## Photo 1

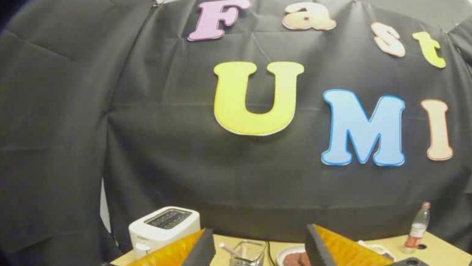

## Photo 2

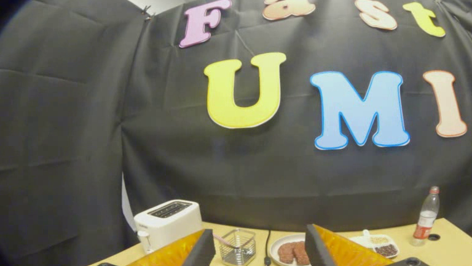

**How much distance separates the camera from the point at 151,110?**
926 mm

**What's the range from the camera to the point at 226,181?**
762 mm

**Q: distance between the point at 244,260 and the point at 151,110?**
849 mm

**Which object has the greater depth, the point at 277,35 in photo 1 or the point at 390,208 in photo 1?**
the point at 277,35 in photo 1

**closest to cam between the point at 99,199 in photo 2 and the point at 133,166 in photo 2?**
the point at 99,199 in photo 2

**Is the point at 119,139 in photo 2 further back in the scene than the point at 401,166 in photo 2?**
yep

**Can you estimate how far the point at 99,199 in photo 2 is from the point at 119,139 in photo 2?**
366 mm

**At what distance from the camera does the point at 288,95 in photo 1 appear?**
707 mm

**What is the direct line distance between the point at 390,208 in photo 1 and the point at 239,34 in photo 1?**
1103 mm

